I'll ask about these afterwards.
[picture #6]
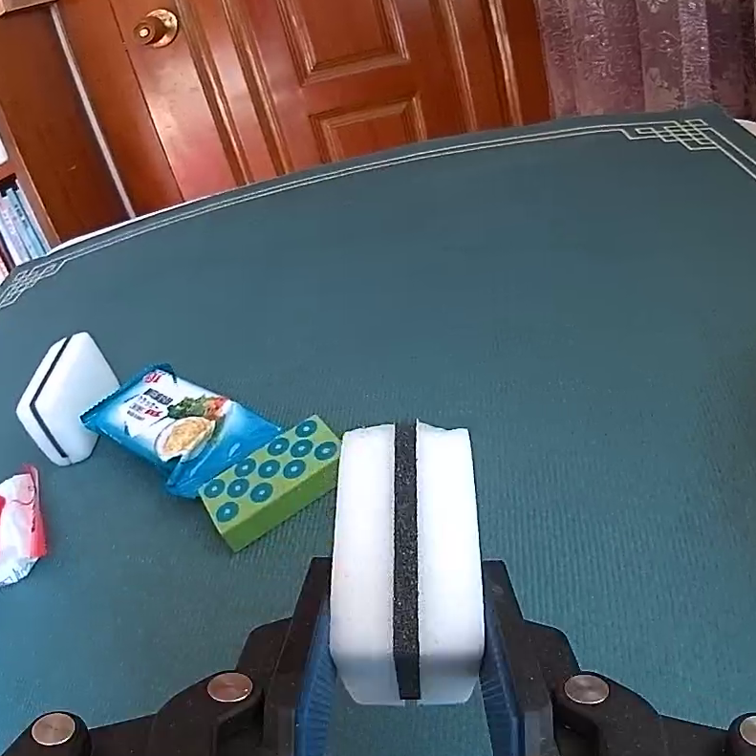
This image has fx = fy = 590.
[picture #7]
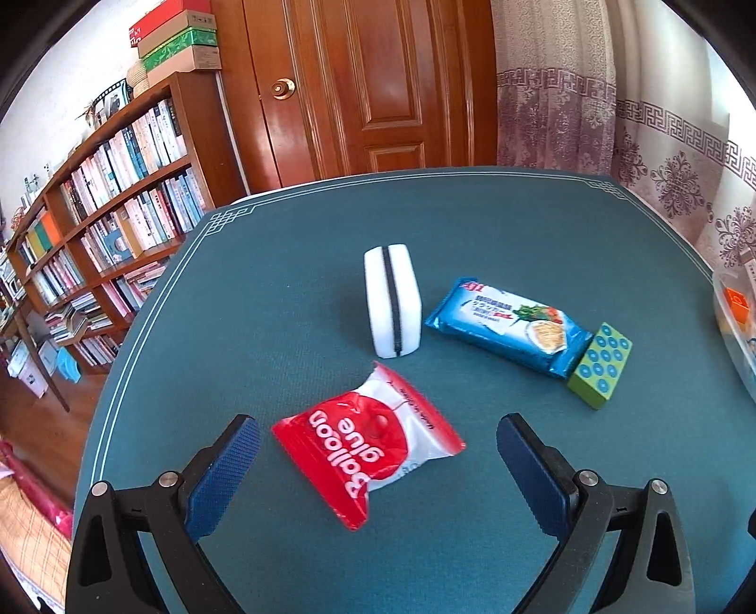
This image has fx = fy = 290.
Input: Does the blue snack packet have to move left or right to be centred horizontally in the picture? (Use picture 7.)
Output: left
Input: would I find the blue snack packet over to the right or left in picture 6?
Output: left
